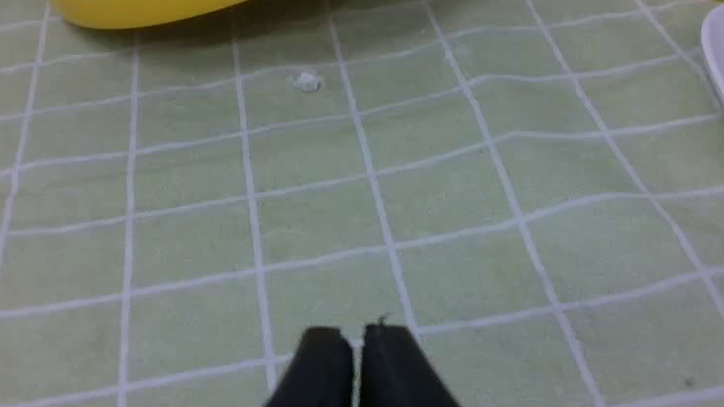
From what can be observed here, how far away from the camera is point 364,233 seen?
0.319 meters

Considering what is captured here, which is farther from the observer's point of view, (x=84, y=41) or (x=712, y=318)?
(x=84, y=41)

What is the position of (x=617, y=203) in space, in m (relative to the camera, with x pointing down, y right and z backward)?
(0.000, 0.093, -0.326)

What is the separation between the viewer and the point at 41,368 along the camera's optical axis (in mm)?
283

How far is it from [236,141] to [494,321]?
13.2cm

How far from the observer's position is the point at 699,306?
0.292 meters

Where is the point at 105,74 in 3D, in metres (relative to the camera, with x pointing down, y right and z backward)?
(-0.059, -0.116, -0.396)

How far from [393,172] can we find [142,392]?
0.126m

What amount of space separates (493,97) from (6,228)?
20.1 centimetres

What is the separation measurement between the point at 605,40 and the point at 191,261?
211 mm

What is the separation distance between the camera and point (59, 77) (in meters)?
0.395

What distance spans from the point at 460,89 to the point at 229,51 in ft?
0.356

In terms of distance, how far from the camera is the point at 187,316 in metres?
0.295

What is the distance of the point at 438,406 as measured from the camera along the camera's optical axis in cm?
9.4

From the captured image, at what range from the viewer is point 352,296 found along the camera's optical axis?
29.9cm

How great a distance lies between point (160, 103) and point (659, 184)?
0.674 ft

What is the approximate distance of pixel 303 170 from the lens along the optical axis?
0.344m

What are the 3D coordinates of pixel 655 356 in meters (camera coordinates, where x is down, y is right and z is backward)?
(0.047, 0.090, -0.279)

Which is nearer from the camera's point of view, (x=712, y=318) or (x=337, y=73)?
(x=712, y=318)

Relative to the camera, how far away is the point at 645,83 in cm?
37.6
